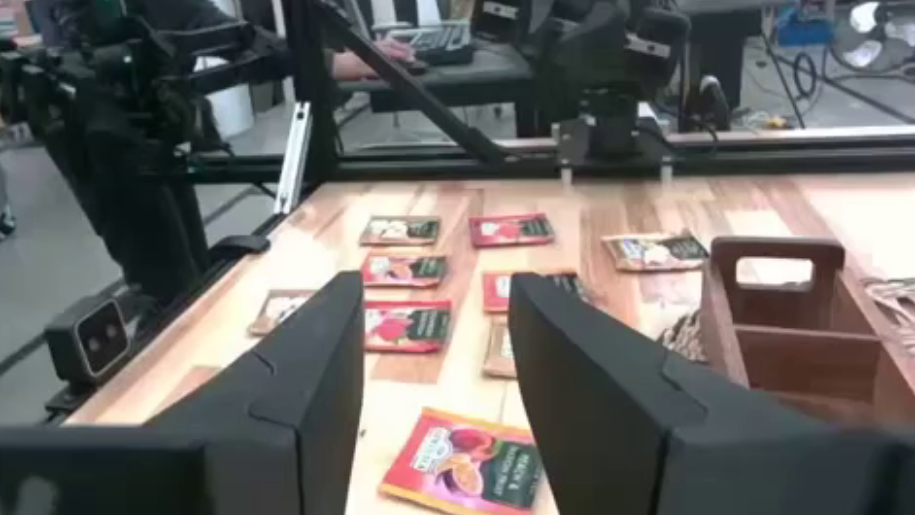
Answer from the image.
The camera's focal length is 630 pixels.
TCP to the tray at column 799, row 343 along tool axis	17.2 centimeters
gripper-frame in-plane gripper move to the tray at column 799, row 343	right by 20.2 centimeters; down by 13.0 centimeters
